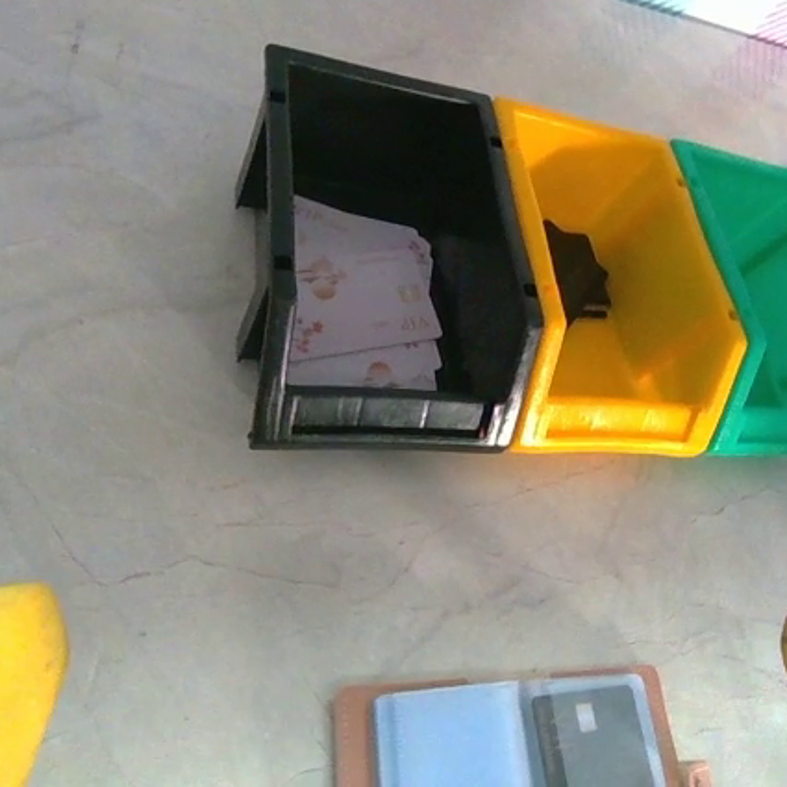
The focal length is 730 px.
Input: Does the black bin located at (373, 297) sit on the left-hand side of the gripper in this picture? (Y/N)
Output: Y
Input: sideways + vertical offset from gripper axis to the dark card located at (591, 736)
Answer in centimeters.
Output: 7.5cm to the right / 21.5cm down
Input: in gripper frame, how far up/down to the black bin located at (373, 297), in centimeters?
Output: 7.1cm down
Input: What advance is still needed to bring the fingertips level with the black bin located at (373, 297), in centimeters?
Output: 28.2cm
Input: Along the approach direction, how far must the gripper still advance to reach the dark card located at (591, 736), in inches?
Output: 5.4in
